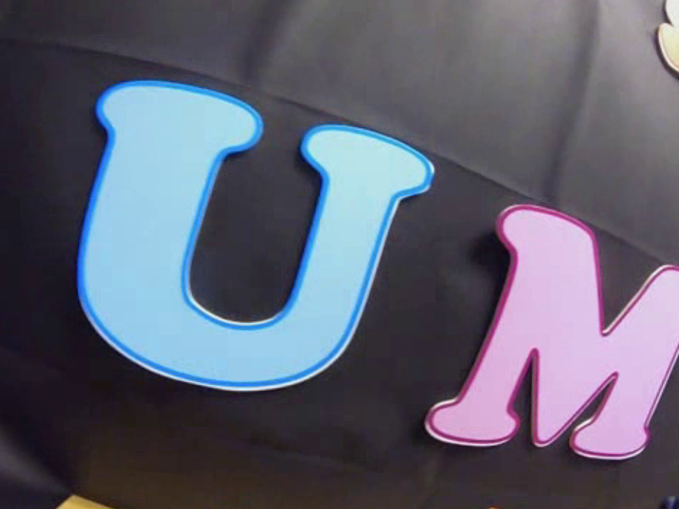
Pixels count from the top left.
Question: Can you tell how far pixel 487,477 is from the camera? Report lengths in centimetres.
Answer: 49 centimetres

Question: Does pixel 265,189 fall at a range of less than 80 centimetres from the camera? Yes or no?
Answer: yes

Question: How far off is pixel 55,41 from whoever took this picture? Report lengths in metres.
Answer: 0.39 metres

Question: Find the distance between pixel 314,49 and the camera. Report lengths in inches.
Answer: 16 inches

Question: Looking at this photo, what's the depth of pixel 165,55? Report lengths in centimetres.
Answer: 41 centimetres

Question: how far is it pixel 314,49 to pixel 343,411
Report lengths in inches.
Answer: 16 inches

